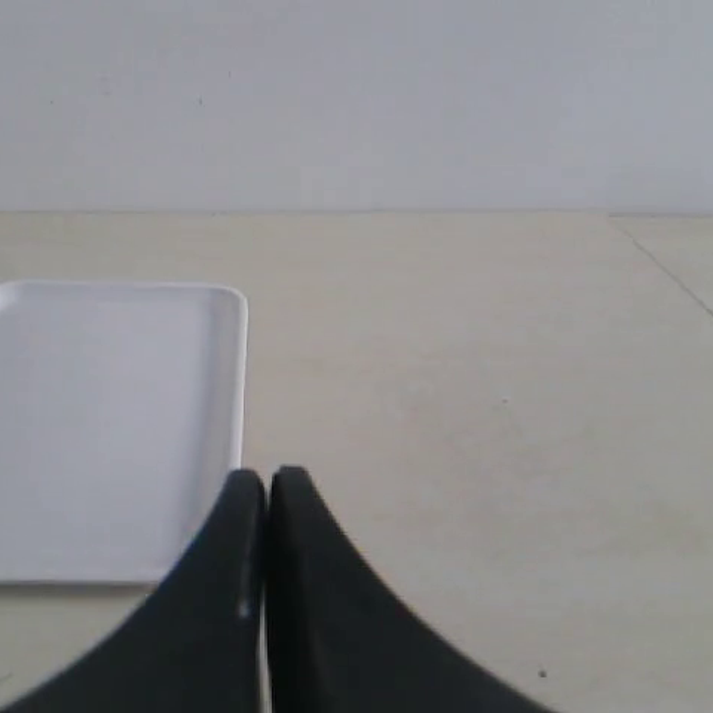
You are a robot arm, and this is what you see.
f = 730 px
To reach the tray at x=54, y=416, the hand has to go left.
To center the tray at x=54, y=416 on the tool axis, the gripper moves 12 cm left and 13 cm down.
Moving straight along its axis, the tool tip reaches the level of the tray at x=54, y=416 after 28 cm.
